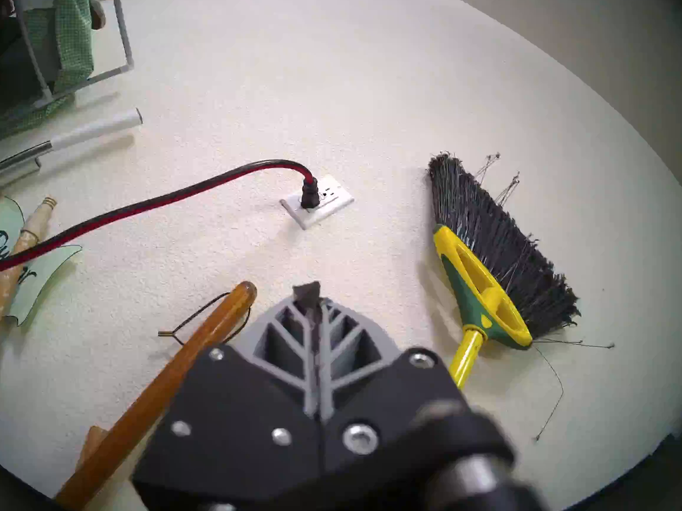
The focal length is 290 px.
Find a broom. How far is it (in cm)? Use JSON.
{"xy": [511, 296], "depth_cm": 40.5}
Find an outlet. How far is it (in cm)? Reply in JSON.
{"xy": [332, 195], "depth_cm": 48.9}
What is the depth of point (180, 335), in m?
0.329
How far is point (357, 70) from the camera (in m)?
0.765
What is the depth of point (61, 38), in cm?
39.7
